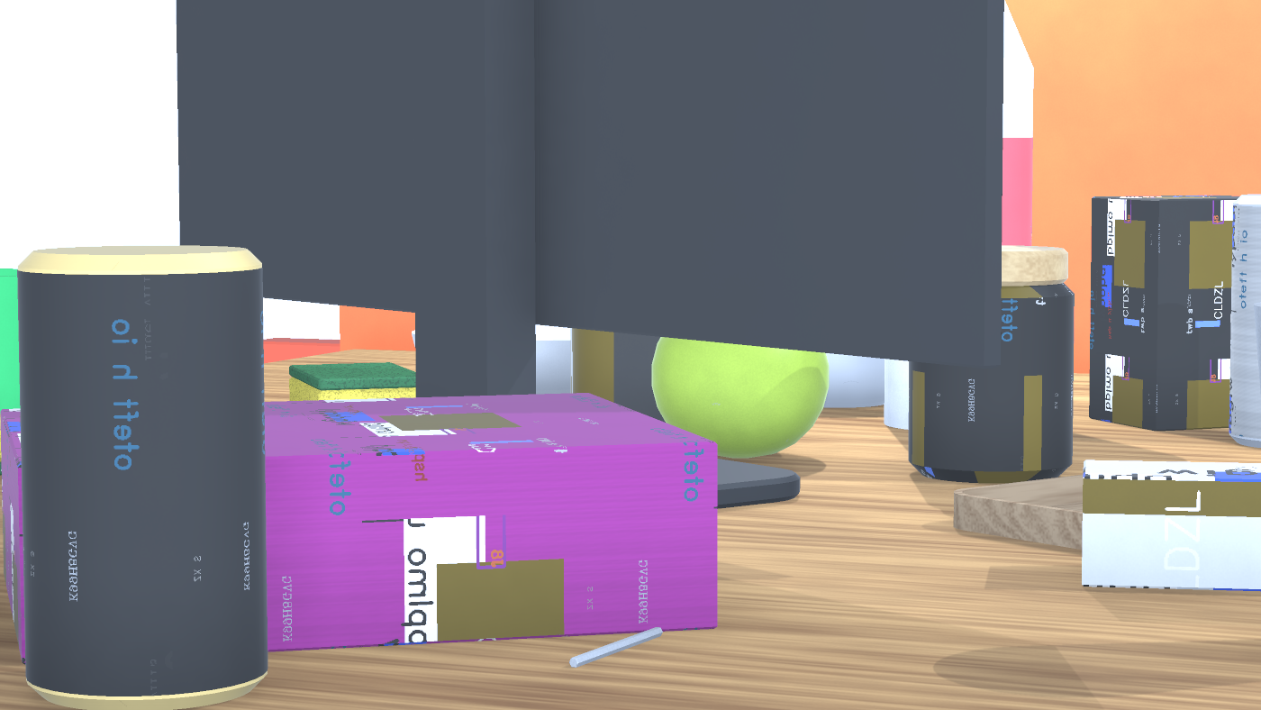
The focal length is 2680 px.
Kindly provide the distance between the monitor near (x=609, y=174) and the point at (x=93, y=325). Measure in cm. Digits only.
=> 41.3
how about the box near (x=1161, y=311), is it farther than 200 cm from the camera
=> nope
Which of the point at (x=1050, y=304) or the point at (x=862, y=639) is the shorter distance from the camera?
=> point at (x=862, y=639)
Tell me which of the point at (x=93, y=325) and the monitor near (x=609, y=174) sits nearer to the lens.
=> point at (x=93, y=325)
